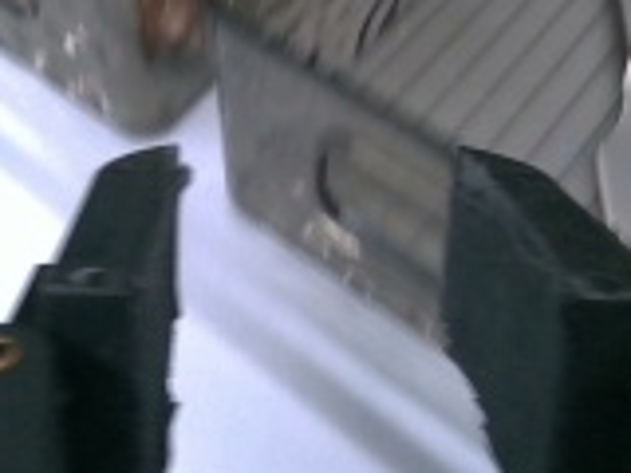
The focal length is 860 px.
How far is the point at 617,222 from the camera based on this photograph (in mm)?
232

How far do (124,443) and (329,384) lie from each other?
139 mm

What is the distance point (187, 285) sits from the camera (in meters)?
0.222

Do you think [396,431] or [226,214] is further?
[226,214]

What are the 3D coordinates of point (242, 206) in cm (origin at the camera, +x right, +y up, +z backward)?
(-2.0, 0.8, -23.1)

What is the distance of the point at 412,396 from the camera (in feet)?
0.690

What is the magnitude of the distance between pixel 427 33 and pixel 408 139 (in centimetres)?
11.9

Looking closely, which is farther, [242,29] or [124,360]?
[242,29]

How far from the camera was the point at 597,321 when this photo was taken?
0.073 meters

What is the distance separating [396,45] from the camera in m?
0.264

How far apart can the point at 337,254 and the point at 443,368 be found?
37 mm

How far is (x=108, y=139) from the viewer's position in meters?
0.244

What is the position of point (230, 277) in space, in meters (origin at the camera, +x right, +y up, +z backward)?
(-0.023, -0.010, -0.224)

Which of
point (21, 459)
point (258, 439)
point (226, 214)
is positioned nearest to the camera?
point (21, 459)

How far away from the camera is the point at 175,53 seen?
228 mm

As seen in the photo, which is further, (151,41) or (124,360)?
(151,41)

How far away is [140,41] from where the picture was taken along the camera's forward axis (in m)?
0.213

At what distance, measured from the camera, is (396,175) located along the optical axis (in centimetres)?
16.8

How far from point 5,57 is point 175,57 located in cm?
6.6

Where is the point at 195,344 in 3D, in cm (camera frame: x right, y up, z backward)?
(-3.0, -2.6, -21.4)

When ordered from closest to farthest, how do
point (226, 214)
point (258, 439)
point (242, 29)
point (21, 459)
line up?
point (21, 459), point (242, 29), point (258, 439), point (226, 214)

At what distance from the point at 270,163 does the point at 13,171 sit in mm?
84

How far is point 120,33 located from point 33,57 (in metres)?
0.052
